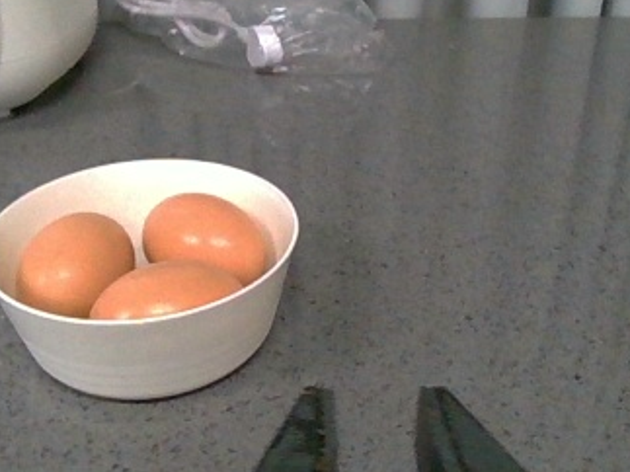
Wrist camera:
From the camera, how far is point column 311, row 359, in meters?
approximately 0.296 meters
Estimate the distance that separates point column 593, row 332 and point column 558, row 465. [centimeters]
approximately 7.7 centimeters
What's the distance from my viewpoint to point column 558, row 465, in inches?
approximately 9.9 inches
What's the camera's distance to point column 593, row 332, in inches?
approximately 12.2 inches
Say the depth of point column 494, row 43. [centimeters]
approximately 64.2 centimeters
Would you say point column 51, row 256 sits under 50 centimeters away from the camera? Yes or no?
yes
